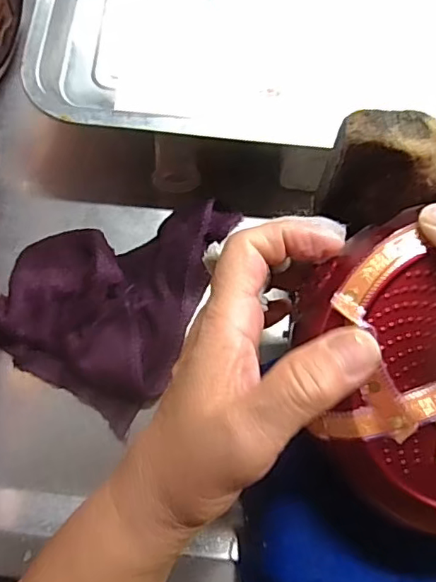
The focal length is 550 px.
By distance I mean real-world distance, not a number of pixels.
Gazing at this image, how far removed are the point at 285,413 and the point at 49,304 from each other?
7.31 inches

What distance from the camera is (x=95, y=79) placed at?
33.5 cm

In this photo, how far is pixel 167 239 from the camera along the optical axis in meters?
0.35

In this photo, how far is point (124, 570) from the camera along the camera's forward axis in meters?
0.22

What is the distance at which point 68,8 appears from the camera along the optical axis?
339 millimetres

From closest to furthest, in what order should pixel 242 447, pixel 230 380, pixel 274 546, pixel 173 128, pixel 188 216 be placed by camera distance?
pixel 242 447 → pixel 230 380 → pixel 274 546 → pixel 173 128 → pixel 188 216

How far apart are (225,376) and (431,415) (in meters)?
0.08

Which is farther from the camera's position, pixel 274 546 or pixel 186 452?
pixel 274 546

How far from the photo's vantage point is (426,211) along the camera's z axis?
222mm

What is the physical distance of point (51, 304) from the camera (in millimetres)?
327

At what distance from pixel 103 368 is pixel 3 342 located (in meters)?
0.06

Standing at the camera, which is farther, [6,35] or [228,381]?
[6,35]

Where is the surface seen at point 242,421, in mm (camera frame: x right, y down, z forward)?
(8, 45, 194)

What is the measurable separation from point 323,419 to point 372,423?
0.74 inches

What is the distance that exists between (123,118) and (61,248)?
93mm

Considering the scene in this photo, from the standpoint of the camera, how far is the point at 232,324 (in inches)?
8.66

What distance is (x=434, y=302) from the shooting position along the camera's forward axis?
0.742 feet

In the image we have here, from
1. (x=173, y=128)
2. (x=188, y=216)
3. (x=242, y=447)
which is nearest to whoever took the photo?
(x=242, y=447)

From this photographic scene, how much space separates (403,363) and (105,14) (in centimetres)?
28.8

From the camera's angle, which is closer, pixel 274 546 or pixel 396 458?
pixel 396 458

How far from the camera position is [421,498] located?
0.23 meters

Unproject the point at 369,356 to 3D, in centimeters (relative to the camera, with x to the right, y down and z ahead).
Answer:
(5.3, 2.3, 20.0)

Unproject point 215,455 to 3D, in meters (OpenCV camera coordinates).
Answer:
(-0.001, 0.057, 0.195)
